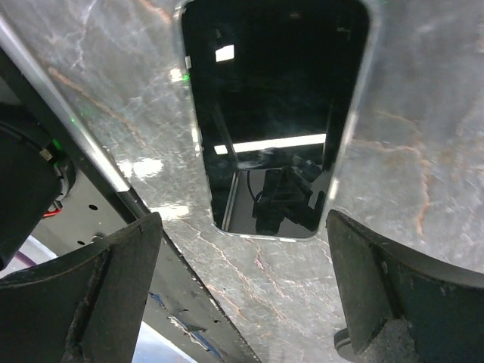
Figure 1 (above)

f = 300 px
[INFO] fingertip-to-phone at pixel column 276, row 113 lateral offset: 16 millimeters to the right
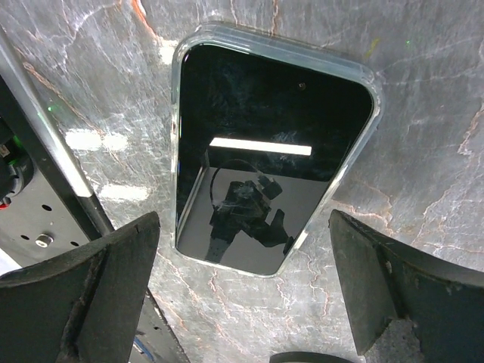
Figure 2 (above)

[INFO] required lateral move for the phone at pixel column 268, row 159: right
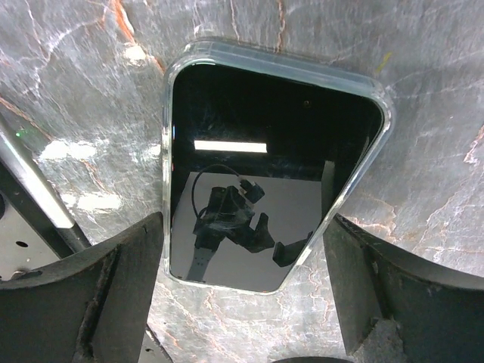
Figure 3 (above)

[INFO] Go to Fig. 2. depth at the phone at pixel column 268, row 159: 133 millimeters
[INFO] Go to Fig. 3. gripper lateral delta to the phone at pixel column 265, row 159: 9 millimeters to the right
